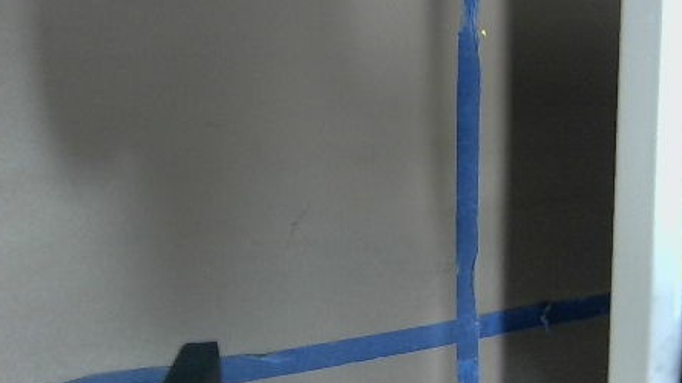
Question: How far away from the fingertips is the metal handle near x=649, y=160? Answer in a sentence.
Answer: The Euclidean distance from the gripper fingertips to the metal handle near x=649, y=160 is 6.5 cm.

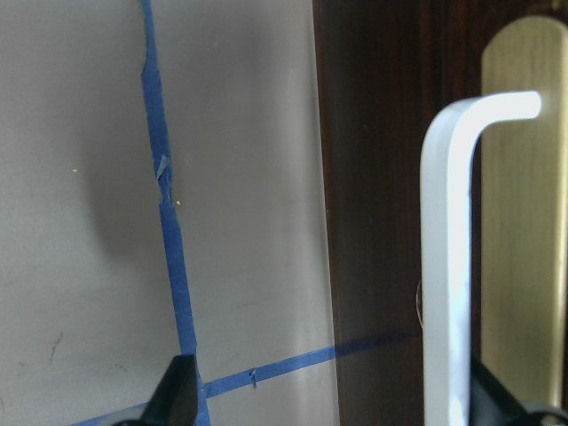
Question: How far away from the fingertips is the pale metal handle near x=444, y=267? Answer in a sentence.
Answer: The Euclidean distance from the gripper fingertips to the pale metal handle near x=444, y=267 is 6.5 cm.

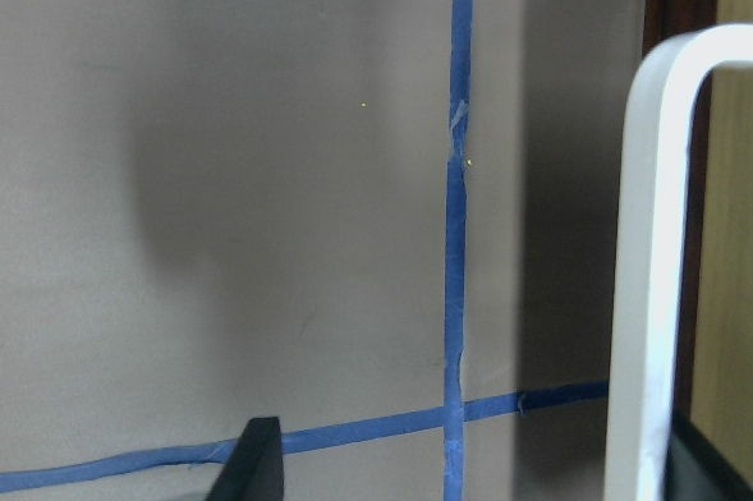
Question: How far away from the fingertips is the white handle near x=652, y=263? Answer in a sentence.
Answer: The Euclidean distance from the gripper fingertips to the white handle near x=652, y=263 is 6.7 cm.

